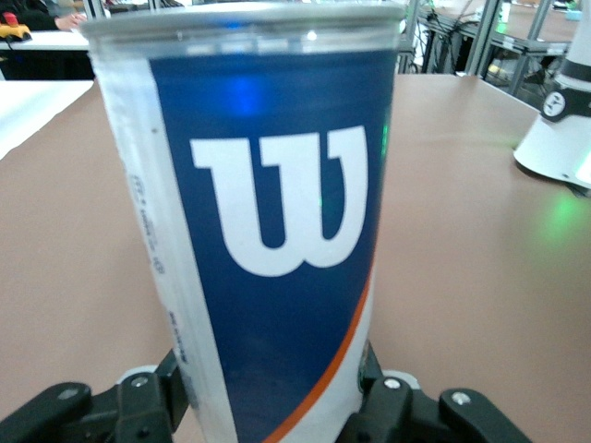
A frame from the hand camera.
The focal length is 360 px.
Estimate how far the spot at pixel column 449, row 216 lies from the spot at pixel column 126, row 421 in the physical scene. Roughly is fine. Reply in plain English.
The real-world distance between the spot at pixel column 126, row 421 and the spot at pixel column 449, row 216 is approximately 20 inches.
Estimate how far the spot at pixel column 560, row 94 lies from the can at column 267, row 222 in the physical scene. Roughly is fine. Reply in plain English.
The real-world distance between the can at column 267, row 222 and the spot at pixel column 560, row 94 is approximately 26 inches.
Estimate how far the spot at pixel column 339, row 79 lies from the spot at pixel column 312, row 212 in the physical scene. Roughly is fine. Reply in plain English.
The real-world distance between the spot at pixel column 312, row 212 and the spot at pixel column 339, row 79 is approximately 1 inch.
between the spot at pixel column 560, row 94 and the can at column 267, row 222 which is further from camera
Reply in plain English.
For the spot at pixel column 560, row 94 versus the can at column 267, row 222, the deeper object is the spot at pixel column 560, row 94.
